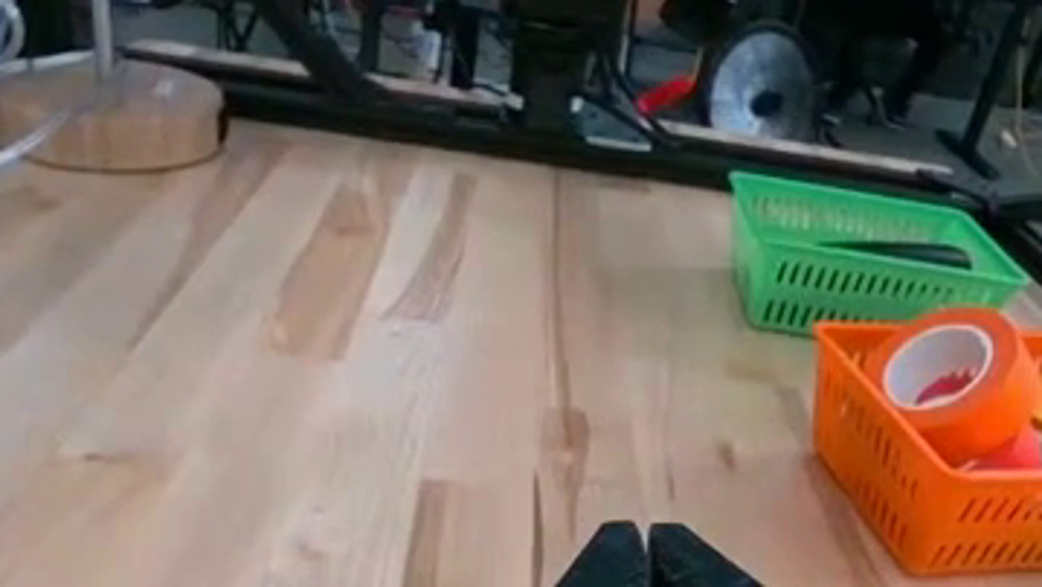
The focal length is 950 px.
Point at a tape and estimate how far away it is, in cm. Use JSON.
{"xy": [959, 373], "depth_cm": 37.0}
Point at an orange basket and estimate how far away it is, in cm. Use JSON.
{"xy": [959, 521], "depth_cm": 33.9}
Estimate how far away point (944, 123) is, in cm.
463.3
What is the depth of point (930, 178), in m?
0.802
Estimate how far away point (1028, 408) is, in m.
0.353
